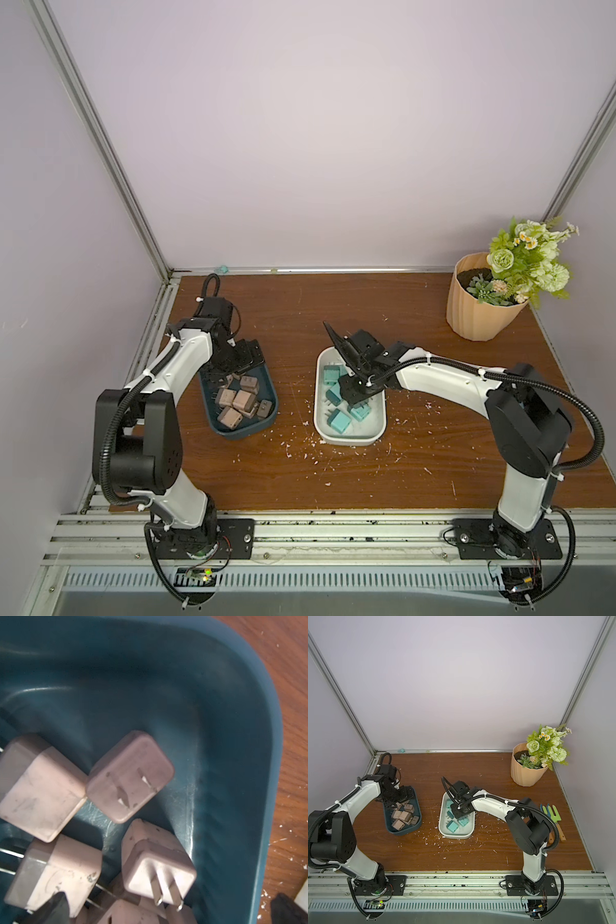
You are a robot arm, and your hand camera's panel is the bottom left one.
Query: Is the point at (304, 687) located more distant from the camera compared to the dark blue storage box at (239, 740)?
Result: yes
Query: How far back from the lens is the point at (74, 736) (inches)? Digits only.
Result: 5.1
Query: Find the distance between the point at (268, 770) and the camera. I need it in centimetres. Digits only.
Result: 9.1
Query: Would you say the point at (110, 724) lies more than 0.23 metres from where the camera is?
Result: no
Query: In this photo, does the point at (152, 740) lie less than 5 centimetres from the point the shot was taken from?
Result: no
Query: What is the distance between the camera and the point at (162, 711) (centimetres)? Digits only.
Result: 13.4
